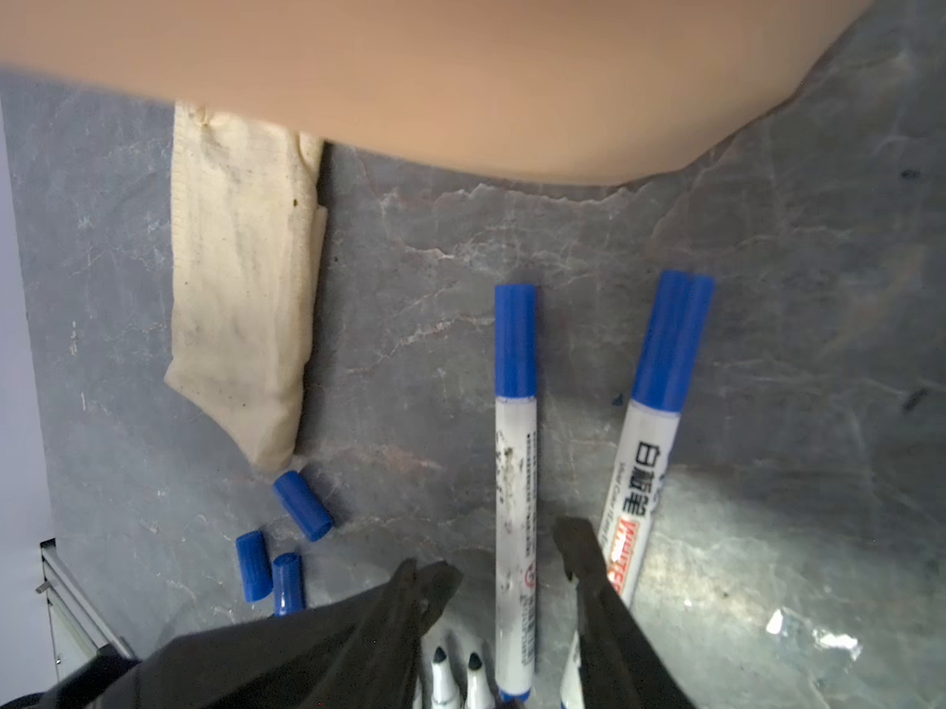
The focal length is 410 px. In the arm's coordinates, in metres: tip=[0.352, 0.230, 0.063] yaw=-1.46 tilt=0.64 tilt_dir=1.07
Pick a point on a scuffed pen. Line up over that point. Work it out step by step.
Scuffed pen: at (516, 503)
Going straight down, the gripper lands at: (571, 493)
Offset right in the image ≈ -0.014 m
Offset up in the image ≈ 0.000 m
Image right, in the arm's axes = (cos(yaw), sin(yaw)) = (cos(-1.46), sin(-1.46)) = (0.111, -0.994)
Image up, in the arm's axes = (-sin(yaw), cos(yaw)) = (0.994, 0.111)
Move = offset right × image right + offset up × image up = -0.014 × (0.111, -0.994) + 0.000 × (0.994, 0.111) = (-0.002, 0.014) m
Goal = tip + move = (0.352, 0.230) + (-0.002, 0.014) = (0.350, 0.244) m
Length of the move = √((-0.002)² + 0.014²) = 0.014 m
Lined up before the move (within 0.02 m)? 0.014 < 0.02, so yes
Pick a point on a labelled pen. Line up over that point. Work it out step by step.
Labelled pen: at (643, 463)
Going straight down, the gripper lands at: (571, 493)
Offset right in the image ≈ 0.024 m
Offset up in the image ≈ 0.020 m
Image right, in the arm's axes = (cos(yaw), sin(yaw)) = (cos(-1.46), sin(-1.46)) = (0.111, -0.994)
Image up, in the arm's axes = (-sin(yaw), cos(yaw)) = (0.994, 0.111)
Move = offset right × image right + offset up × image up = 0.024 × (0.111, -0.994) + 0.020 × (0.994, 0.111) = (0.023, -0.022) m
Goal = tip + move = (0.352, 0.230) + (0.023, -0.022) = (0.375, 0.208) m
Length of the move = √(0.023² + (-0.022)²) = 0.032 m
Lined up before the move (within 0.02 m)? 0.032 ≥ 0.02, so no
